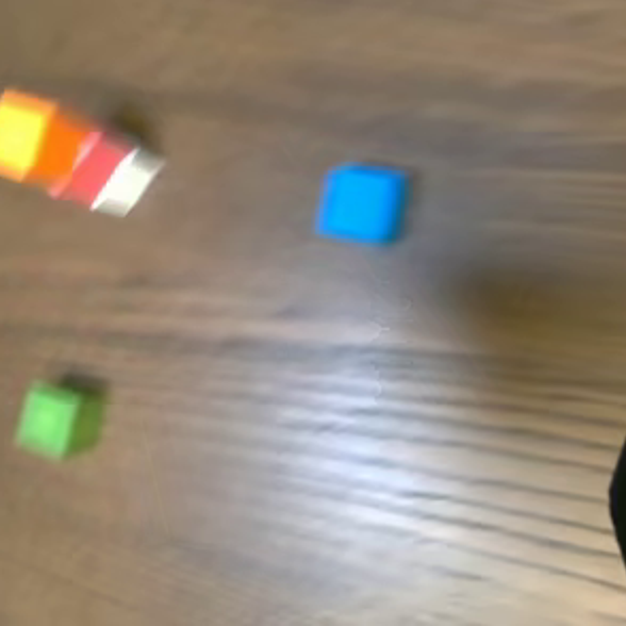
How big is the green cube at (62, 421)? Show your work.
Physical span ≈ 3.5 cm
Endpoints: (23, 414), (98, 429)
Apparent span = √((98 − 23)² + (429 − 414)²) = 76 px
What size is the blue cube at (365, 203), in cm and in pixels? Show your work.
Physical span ≈ 3.3 cm
Endpoints: (324, 196), (401, 210)
Apparent span = √((401 − 324)² + (210 − 196)²) = 78 px
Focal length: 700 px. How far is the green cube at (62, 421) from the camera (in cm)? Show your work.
Distance = focal length × physical span / apparent span = 700 × 3.5 / 76 = 32.2 cm
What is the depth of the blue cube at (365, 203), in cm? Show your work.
Distance = focal length × physical span / apparent span = 700 × 3.3 / 78 = 29.6 cm
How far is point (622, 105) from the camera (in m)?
0.278
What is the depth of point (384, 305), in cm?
29.6
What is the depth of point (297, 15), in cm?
32.9
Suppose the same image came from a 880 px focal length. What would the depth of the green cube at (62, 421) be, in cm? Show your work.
Distance = focal length × physical span / apparent span = 880 × 3.5 / 76 = 40.5 cm
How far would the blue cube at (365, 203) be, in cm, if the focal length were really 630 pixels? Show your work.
Distance = focal length × physical span / apparent span = 630 × 3.3 / 78 = 26.7 cm
